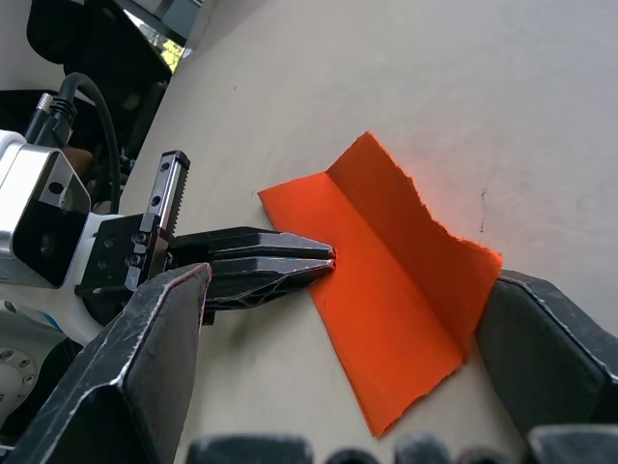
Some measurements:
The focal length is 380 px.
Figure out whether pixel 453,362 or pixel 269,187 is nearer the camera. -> pixel 453,362
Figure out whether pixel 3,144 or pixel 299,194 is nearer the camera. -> pixel 3,144
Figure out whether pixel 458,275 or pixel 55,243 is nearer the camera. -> pixel 458,275
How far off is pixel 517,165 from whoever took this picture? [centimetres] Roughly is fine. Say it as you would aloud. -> eleven centimetres
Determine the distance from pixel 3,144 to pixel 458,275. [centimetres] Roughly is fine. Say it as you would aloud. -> fifteen centimetres
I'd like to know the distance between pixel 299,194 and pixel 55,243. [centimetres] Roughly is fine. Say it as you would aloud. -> ten centimetres
